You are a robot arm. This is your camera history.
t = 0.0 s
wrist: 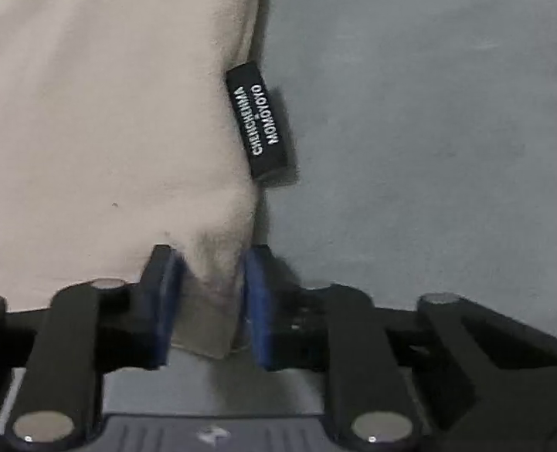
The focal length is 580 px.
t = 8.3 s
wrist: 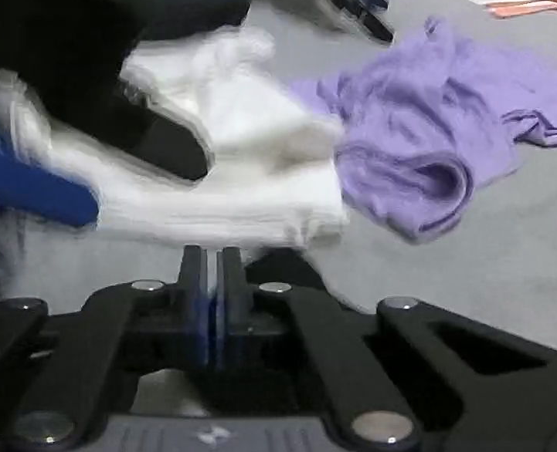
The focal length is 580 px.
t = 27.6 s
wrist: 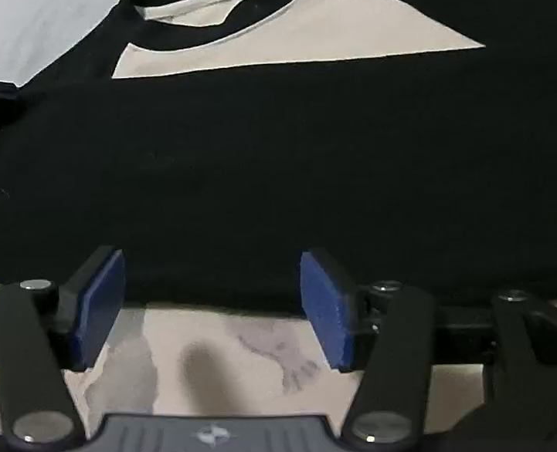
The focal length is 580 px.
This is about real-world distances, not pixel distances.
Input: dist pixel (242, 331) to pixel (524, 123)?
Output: about 4.3 inches
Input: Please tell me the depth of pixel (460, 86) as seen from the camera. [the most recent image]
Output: about 7.3 inches
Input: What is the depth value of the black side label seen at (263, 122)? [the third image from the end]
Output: about 6.7 inches
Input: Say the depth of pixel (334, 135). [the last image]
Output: about 7.9 inches
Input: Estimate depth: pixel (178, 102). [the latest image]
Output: about 10.0 inches
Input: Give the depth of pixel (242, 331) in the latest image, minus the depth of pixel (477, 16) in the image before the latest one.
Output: -18.4 inches
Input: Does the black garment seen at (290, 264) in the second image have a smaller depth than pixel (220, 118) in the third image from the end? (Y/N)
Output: N
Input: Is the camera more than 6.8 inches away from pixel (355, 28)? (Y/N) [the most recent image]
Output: Y
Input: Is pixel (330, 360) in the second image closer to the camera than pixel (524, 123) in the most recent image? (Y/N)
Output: Y
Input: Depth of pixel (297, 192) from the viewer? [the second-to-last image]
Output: about 11.5 inches
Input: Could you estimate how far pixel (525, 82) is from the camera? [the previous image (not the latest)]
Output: about 17.3 inches
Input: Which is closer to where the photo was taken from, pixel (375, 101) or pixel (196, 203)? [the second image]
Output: pixel (196, 203)
